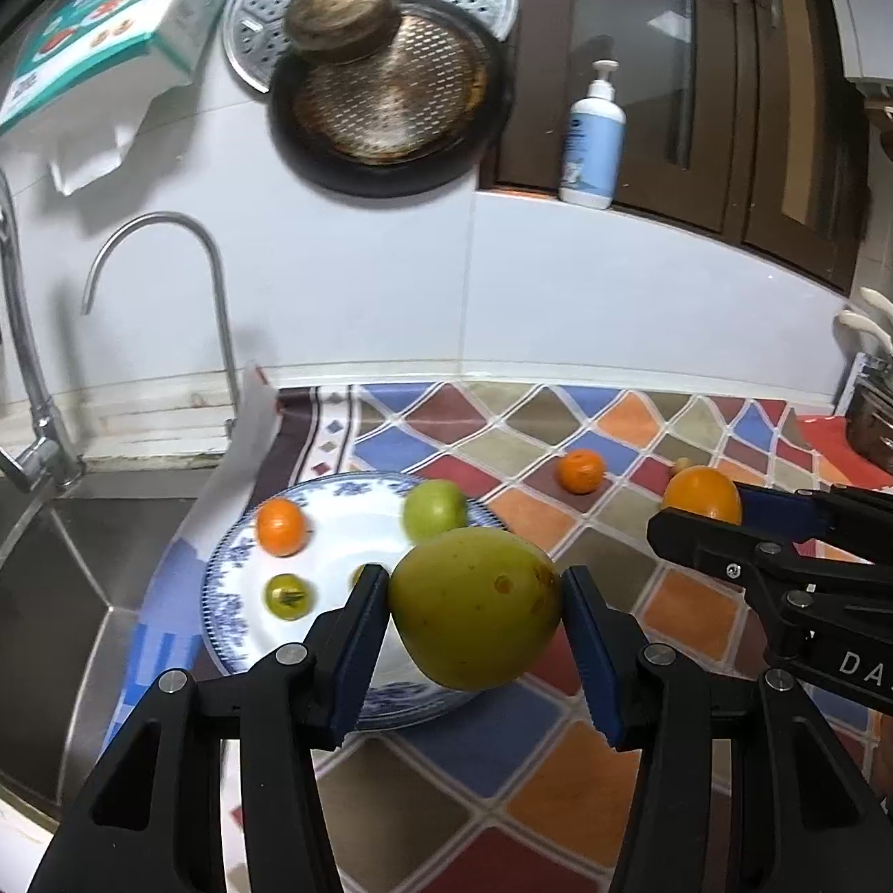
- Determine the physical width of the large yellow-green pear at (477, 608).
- 4.8 centimetres
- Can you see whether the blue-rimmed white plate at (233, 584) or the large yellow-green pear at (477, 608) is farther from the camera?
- the blue-rimmed white plate
